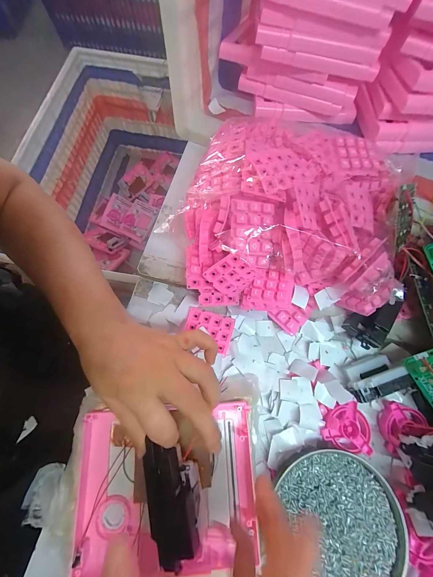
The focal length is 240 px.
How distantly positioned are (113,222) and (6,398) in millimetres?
862

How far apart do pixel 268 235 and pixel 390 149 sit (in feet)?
0.93

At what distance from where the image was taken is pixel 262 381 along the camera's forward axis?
28.5cm

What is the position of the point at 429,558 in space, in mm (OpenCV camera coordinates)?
(208, 264, 232)

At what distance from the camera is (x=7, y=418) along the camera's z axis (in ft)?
0.96

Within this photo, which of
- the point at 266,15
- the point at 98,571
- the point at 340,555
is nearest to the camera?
the point at 98,571

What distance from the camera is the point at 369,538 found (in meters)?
0.24

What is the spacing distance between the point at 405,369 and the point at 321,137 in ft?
0.95

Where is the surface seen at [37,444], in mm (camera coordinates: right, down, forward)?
(-224, 195, 298)

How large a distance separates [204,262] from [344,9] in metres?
0.35

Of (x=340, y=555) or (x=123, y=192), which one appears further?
(x=123, y=192)

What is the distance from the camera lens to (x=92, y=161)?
3.337 ft

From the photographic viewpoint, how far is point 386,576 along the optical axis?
0.23m

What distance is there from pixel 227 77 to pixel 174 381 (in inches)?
18.41

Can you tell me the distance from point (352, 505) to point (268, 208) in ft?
1.07

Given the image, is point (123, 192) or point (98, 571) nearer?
point (98, 571)

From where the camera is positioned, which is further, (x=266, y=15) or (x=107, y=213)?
(x=107, y=213)

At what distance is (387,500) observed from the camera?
0.809ft

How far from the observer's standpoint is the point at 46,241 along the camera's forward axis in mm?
251

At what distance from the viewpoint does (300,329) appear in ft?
1.00

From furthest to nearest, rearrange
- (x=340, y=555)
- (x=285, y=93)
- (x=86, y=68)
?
(x=86, y=68)
(x=285, y=93)
(x=340, y=555)

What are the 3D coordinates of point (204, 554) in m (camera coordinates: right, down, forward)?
(-0.011, 0.241, 0.215)

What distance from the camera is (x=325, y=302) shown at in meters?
0.29
